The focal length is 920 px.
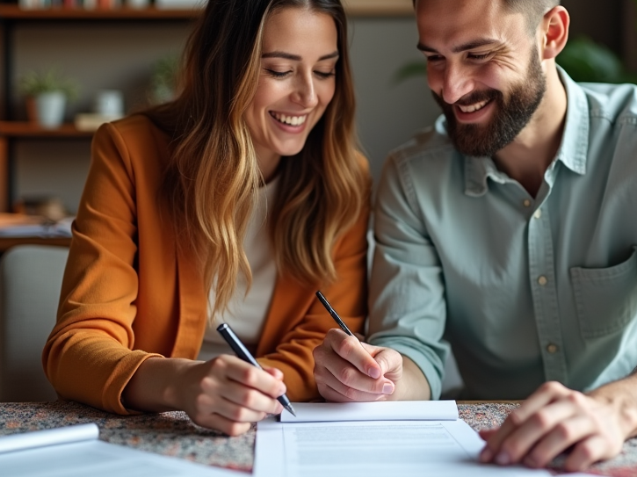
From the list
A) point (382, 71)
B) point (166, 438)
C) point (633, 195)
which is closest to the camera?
point (166, 438)

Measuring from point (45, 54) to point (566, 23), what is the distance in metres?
2.65

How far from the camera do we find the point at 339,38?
1.62 meters

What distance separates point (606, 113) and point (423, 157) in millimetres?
325

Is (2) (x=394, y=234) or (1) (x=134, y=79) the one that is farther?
(1) (x=134, y=79)

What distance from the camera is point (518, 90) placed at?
1.51 m

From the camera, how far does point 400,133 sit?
12.2ft

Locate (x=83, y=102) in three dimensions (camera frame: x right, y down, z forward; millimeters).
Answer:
(-944, -547, 3722)

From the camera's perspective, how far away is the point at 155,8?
135 inches

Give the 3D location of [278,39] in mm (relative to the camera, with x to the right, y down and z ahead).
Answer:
(-67, -330, 1523)

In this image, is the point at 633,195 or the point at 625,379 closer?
the point at 625,379

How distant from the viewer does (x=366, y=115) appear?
146 inches

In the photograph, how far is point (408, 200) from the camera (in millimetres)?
1617

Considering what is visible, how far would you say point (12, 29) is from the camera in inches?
146

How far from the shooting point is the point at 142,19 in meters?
3.66

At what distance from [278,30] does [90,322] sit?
566 millimetres

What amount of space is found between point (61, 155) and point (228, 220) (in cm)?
243

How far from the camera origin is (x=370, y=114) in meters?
3.70

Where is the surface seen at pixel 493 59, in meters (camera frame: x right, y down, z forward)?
(0.29, -0.29, 1.48)

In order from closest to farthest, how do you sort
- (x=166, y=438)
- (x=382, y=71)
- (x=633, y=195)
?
(x=166, y=438) < (x=633, y=195) < (x=382, y=71)

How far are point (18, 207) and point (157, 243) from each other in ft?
7.35

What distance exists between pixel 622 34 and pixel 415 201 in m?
2.33

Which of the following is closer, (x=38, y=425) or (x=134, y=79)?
(x=38, y=425)
